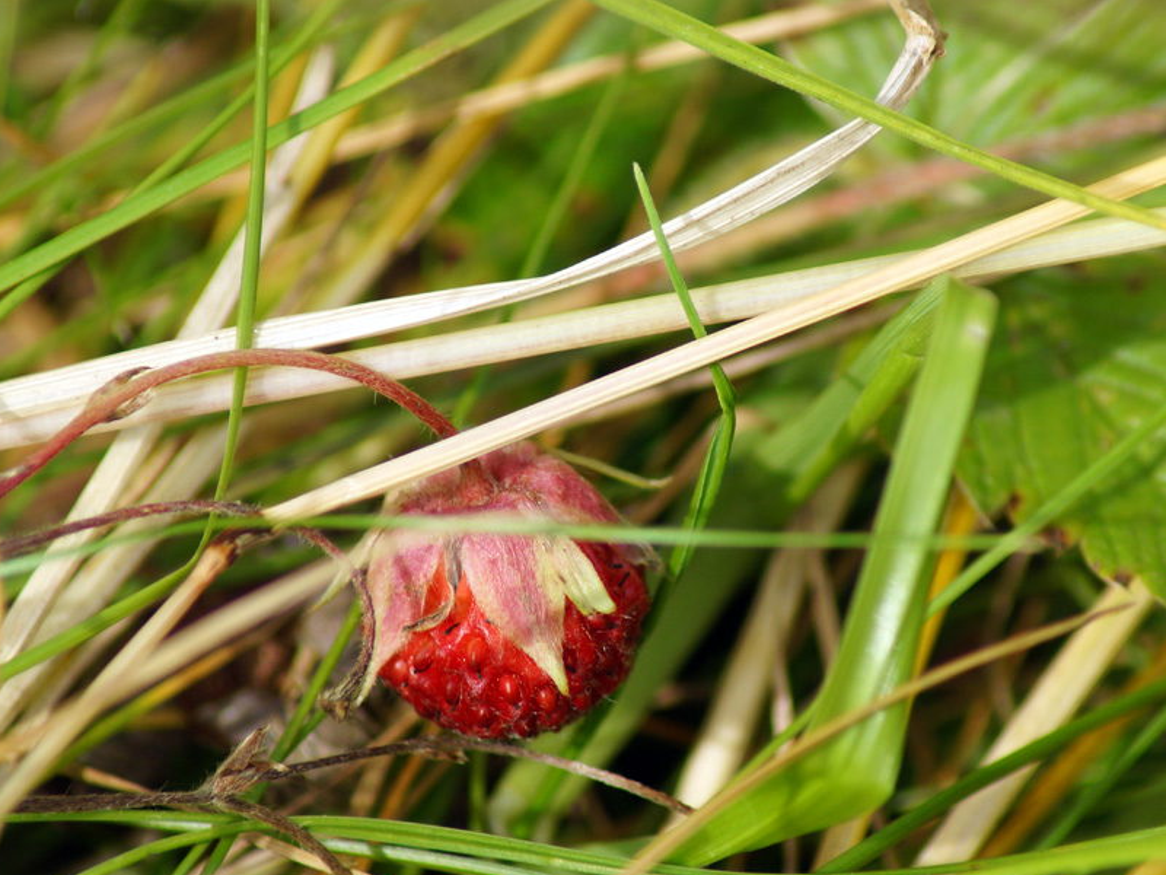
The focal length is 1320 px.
1. Which is farther away in this picture, point <860, 732> or the serrated green leaf at pixel <1101, 398>?
The serrated green leaf at pixel <1101, 398>
2. What depth would a depth sensor at the camera report for the strawberry stem at pixel <203, 363>?
6.1 centimetres
3. What's the range from the camera to point <228, 667>?
8.0 centimetres
4. Estimate how far from the lens the green grass blade at pixel <878, 607> is.
5.2 centimetres
